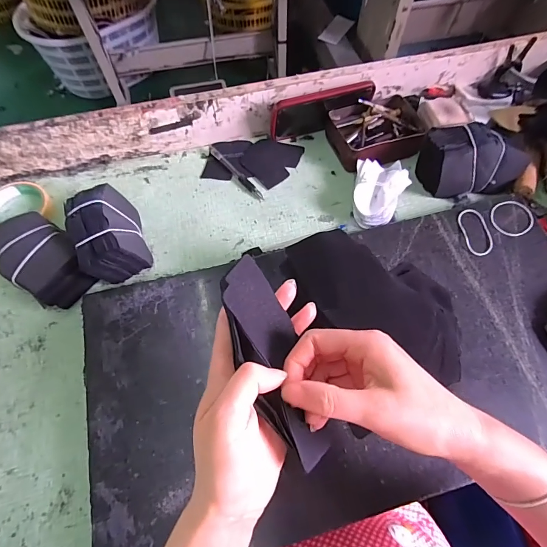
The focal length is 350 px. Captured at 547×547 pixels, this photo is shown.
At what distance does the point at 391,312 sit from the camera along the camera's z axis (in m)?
0.33

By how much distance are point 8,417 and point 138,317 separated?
0.17 metres

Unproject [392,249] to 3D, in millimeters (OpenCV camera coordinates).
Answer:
(153, -31, 453)

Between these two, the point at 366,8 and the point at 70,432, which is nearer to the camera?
the point at 70,432

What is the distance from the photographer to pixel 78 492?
356 millimetres

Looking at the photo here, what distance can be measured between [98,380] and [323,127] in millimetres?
481

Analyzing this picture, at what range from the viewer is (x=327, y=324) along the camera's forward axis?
33.2 cm

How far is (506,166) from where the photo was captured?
48.7cm

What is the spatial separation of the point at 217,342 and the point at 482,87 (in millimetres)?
615

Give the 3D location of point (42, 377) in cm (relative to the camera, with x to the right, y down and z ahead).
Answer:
(-26.7, 12.1, 40.6)

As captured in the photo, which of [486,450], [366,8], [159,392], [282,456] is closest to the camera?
[486,450]

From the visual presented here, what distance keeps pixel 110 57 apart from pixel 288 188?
5.399 ft

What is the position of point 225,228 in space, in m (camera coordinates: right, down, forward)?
(-0.068, -0.064, 0.499)

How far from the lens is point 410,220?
0.47 m

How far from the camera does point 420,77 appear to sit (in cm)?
56.6

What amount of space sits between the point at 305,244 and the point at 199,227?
19.7cm

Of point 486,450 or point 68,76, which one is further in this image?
point 68,76

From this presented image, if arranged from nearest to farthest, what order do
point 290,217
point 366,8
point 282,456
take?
point 282,456
point 290,217
point 366,8

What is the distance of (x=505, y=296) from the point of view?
427 millimetres

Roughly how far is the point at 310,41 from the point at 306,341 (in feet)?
7.11

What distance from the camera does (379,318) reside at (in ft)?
1.09

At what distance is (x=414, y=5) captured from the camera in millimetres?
1906
